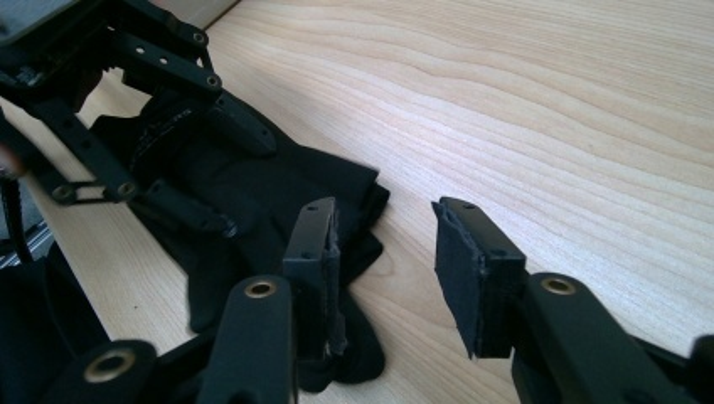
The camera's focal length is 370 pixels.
### What distance separates pixel x=172, y=78 from the camera, in inches?
Pixel x=172, y=78 sits about 7.4 in away.

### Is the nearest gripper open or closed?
The nearest gripper is open, with a gap between its jaws.

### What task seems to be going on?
Two robot grippers seem to be handling a black cloth item on a table, perhaps to fold it.

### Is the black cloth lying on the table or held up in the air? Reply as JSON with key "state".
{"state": "lying on the table"}

### What depth does the camera see the spot located at x=255, y=202 at, in inches?
It's about 7.7 in away.

